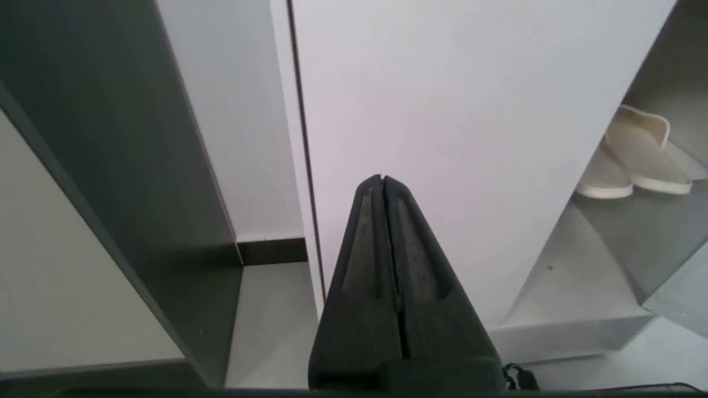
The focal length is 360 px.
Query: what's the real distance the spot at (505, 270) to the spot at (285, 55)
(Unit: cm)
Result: ~32.2cm.
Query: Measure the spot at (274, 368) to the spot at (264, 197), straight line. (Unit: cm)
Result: ~28.7cm.
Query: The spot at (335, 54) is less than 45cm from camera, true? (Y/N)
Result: Y.
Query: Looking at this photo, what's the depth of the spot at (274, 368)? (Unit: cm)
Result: ~59.1cm.
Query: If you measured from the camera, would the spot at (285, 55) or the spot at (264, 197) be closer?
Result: The spot at (285, 55).
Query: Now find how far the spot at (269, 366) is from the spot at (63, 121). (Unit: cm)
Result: ~47.2cm.
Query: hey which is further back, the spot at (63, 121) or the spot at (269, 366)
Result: The spot at (269, 366).
